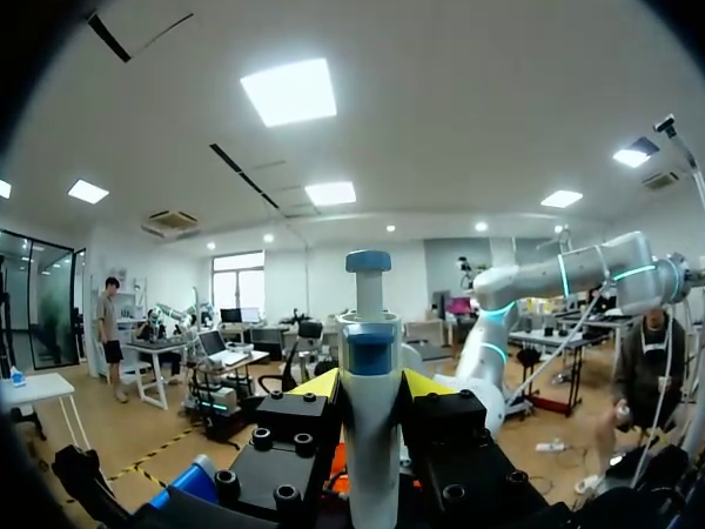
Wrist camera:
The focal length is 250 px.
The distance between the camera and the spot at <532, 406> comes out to 1.63 metres.
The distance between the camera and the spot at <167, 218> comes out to 3.14 metres.
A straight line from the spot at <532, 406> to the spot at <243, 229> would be 4.72 metres long.
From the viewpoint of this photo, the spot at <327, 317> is 5.00 metres away.
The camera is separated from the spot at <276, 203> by 3.43 metres.
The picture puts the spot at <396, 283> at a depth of 5.33 metres.
